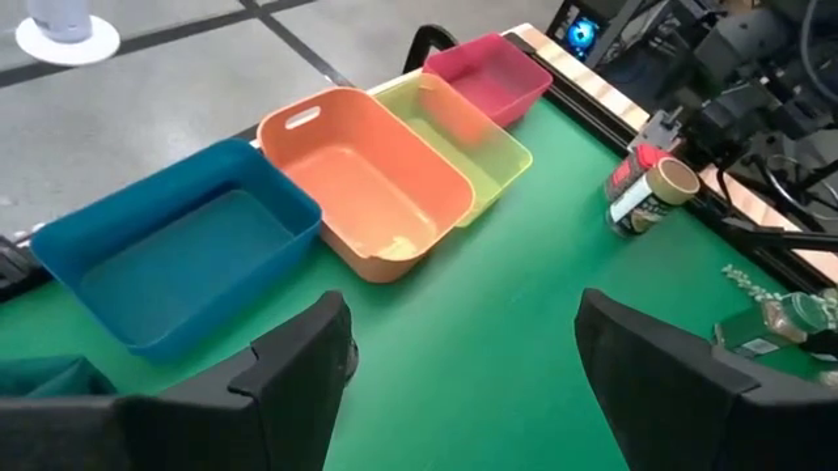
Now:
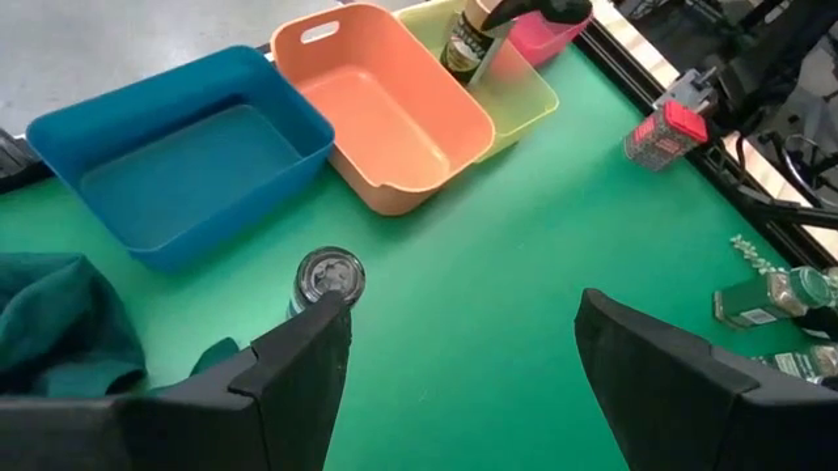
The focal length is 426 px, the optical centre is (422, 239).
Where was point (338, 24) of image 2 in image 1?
[319, 108]
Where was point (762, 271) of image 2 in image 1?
[758, 298]
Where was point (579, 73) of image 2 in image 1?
[553, 126]
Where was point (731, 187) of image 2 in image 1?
[714, 218]
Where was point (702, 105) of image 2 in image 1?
[674, 143]
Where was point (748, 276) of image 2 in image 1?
[746, 305]
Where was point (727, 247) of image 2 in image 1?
[721, 278]
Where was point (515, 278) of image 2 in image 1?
[511, 332]
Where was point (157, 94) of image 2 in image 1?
[152, 192]
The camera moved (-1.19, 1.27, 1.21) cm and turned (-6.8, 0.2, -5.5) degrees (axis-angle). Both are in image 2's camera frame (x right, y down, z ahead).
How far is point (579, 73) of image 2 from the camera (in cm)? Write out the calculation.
In image 1: (553, 126)
Lens distortion: small
With the camera's turn undone = (553, 126) rotated by (6.8, -0.2, 5.5) degrees = (569, 84)
Shift in y = 84 - 73 = 11 px
Pixels from centre = 84 - 239 = -155 px
Depth = (focal length * move down - pixels from centre * move ahead) / shift = (426 * 1.27 - (-155) * 1.21) / 11 = (541.02 - (-187.55)) / 11 = 728.57 / 11 = 66.2 cm
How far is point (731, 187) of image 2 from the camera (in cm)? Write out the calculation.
In image 1: (714, 218)
Lens distortion: small
With the camera's turn undone = (714, 218) rotated by (6.8, -0.2, 5.5) degrees = (718, 195)
Shift in x = 718 - 731 = -13 px
Pixels from centre = 718 - 422 = 296 px
Depth = (focal length * move right - pixels from centre * move ahead) / shift = (426 * (-1.19) - 296 * 1.21) / (-13) = (-506.94 - 358.16) / (-13) = -865.1 / (-13) = 66.5 cm
